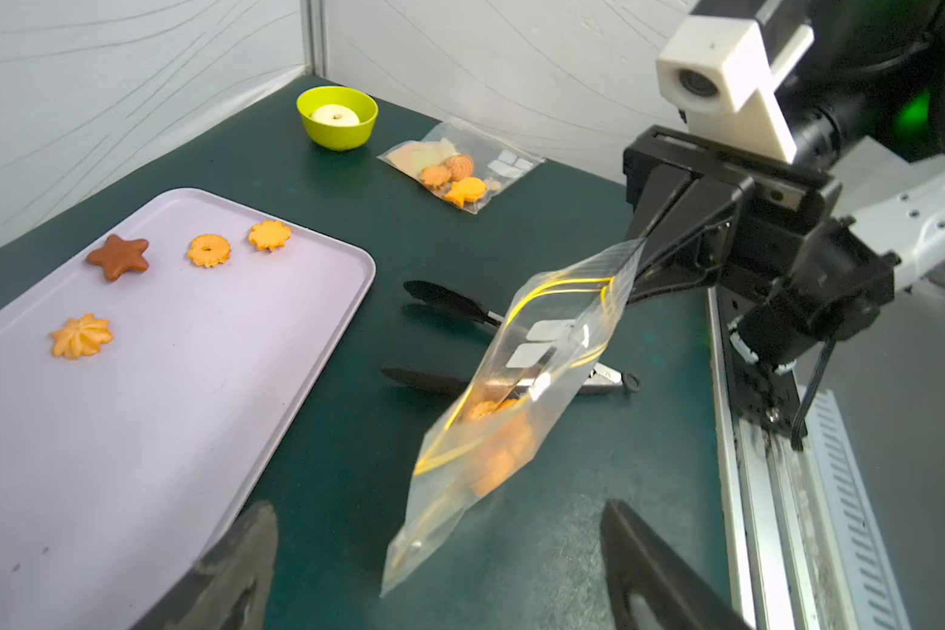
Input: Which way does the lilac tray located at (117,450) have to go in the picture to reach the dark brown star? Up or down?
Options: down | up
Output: up
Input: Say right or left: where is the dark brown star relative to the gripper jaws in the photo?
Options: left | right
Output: left
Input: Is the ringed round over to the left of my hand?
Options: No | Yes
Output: Yes
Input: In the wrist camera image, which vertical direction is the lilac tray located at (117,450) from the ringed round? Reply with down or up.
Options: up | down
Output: down
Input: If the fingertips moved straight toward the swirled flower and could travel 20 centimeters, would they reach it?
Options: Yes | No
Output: No
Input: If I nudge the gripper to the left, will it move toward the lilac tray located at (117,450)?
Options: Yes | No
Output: Yes
